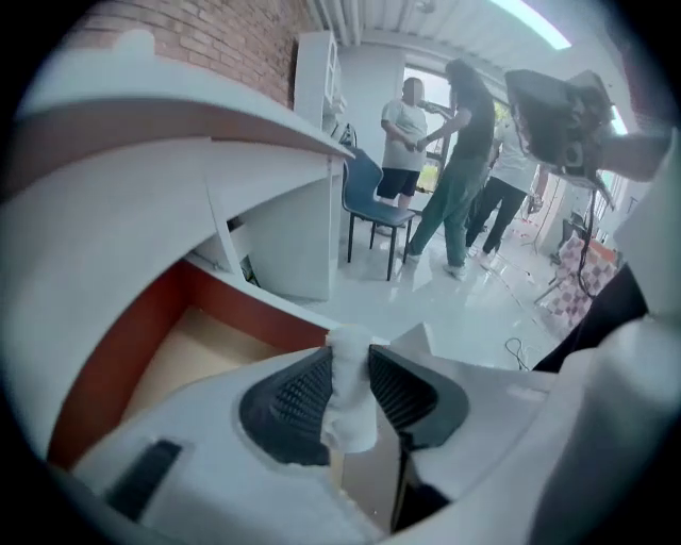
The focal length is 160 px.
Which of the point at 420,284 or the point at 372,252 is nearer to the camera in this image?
the point at 420,284

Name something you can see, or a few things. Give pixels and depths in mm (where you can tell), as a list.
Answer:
- open drawer (256, 310)
- blue chair (378, 203): 1124 mm

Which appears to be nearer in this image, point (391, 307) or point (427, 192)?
point (391, 307)

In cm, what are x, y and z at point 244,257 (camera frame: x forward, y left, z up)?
(74.9, 50.8, 7.0)

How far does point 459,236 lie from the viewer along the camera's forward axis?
3.587 ft

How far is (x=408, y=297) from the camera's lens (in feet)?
3.309

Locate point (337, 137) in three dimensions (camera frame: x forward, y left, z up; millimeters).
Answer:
(1309, 51, 1300)

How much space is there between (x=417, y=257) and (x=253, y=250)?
4.311ft

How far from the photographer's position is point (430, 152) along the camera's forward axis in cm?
219.8

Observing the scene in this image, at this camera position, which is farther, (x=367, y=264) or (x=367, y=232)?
(x=367, y=232)

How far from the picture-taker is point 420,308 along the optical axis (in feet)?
3.089

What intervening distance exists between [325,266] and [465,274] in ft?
4.006

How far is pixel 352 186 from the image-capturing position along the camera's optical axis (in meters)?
1.066

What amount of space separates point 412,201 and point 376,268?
6.081 feet

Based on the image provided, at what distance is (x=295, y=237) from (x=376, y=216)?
0.484m

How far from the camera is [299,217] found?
65.3 cm

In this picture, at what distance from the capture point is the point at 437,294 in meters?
1.044

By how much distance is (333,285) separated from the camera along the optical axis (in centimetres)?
104.9
